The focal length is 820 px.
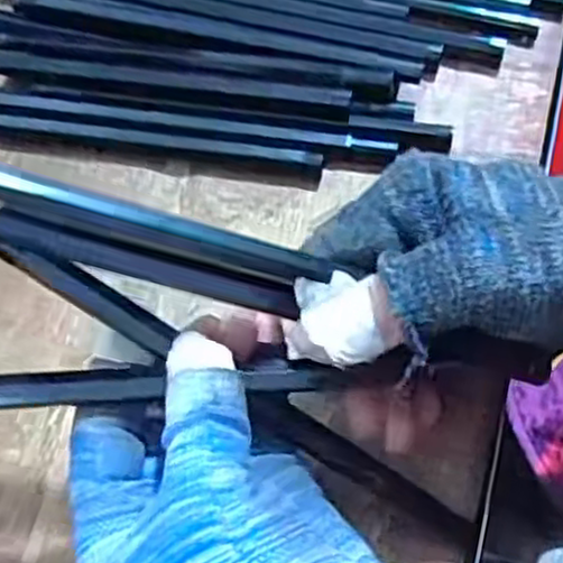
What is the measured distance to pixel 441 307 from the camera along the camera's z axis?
236 millimetres

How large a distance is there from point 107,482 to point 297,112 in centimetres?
19.3

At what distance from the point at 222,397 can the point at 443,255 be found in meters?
0.076

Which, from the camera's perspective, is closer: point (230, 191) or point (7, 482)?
point (7, 482)

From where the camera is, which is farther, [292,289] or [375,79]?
[375,79]

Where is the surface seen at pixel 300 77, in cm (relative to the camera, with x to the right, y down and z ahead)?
(0.8, -8.9, 37.0)

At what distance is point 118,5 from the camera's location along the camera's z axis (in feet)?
1.319

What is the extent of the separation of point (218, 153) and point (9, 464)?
0.156 metres

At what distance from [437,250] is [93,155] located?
19.2 centimetres

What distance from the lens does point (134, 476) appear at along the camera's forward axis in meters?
0.249

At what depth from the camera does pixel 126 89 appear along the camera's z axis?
37.6 centimetres

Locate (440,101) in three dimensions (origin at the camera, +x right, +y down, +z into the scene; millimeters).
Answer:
(73, -83, 382)

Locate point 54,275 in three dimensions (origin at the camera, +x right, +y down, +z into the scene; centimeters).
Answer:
(-6.9, -0.2, 25.5)

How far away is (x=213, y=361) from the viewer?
0.247 m

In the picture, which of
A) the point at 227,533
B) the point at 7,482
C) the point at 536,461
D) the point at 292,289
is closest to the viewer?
the point at 227,533

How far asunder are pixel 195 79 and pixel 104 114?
0.142 ft

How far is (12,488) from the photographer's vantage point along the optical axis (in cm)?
30.9

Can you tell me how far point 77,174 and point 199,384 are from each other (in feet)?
0.555

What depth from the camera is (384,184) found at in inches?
10.43

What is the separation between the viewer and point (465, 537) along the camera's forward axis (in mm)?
289

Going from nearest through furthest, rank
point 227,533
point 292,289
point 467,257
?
point 227,533, point 467,257, point 292,289

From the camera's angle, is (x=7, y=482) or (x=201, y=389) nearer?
(x=201, y=389)

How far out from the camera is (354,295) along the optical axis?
25.3cm
